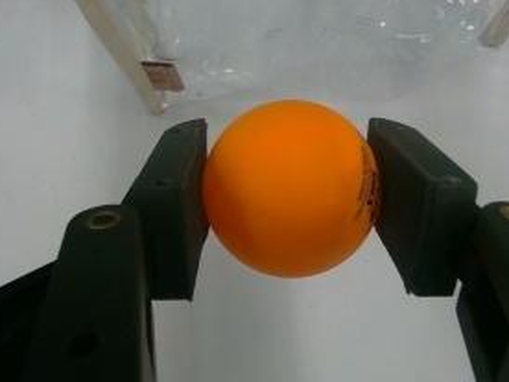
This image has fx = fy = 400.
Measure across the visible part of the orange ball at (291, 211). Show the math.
Actual span ~ 4.2 cm
Edges: (291, 100), (291, 275)
Apparent span = 275 - 100 = 175 px
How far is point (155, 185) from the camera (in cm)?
7.7
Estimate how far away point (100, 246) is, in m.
0.07
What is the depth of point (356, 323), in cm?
22.8
